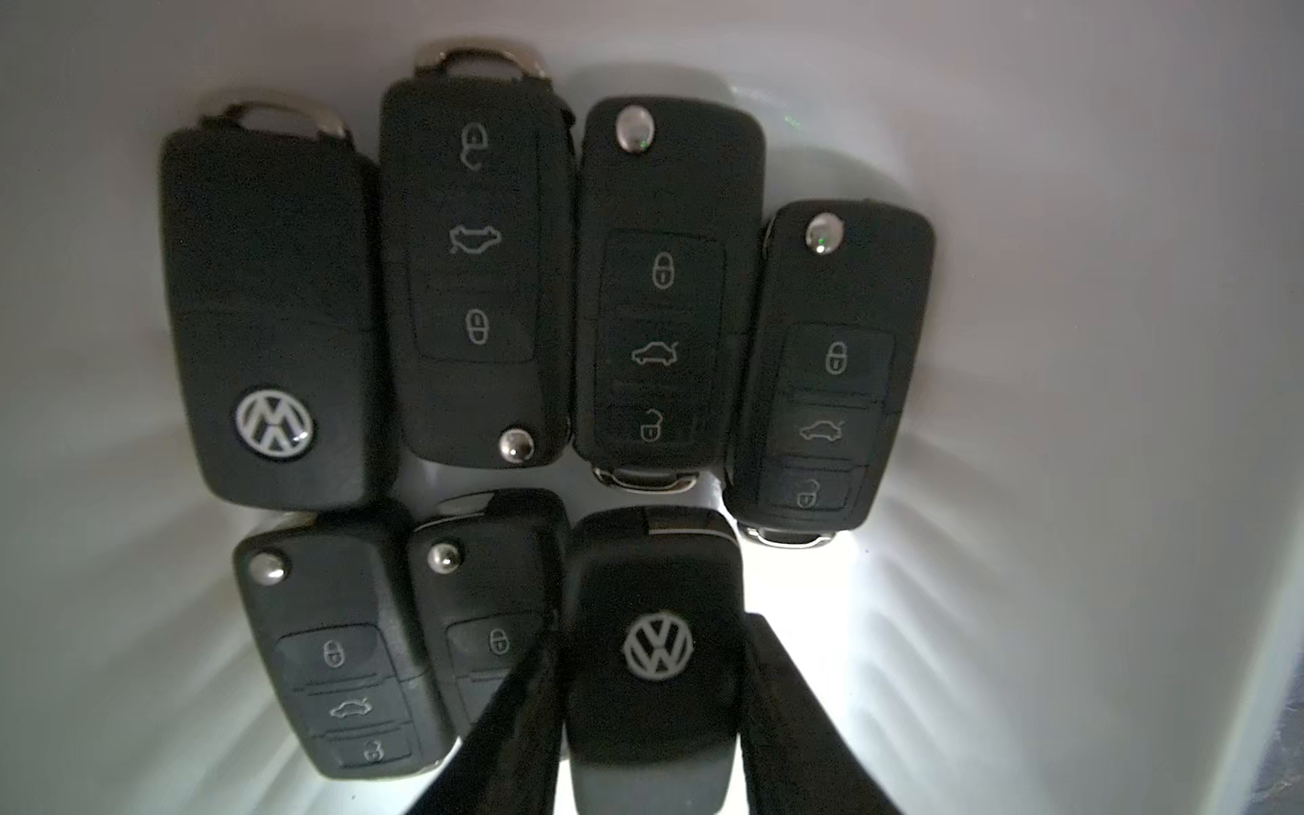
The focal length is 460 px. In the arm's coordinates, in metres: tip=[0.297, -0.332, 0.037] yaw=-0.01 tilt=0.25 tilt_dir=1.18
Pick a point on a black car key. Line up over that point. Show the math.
Black car key: pixel (319, 575)
Where the gripper would land: (651, 648)
Offset right in the picture: about -0.063 m
Offset up in the picture: about 0.019 m
Picture right, in the arm's axes = (cos(yaw), sin(yaw)) = (cos(-0.01), sin(-0.01)) = (1.000, -0.010)
Picture up, in the arm's axes = (-sin(yaw), cos(yaw)) = (0.010, 1.000)
Move = offset right * picture right + offset up * picture up = -0.063 * (1.000, -0.010) + 0.019 * (0.010, 1.000) = (-0.063, 0.020) m
Goal = tip + move = (0.297, -0.332) + (-0.063, 0.020) = (0.234, -0.312) m
Length of the move = sqrt((-0.063)^2 + 0.020^2) = 0.066 m
Lined up already (within 0.02 m)? 0.066 >= 0.02, so no
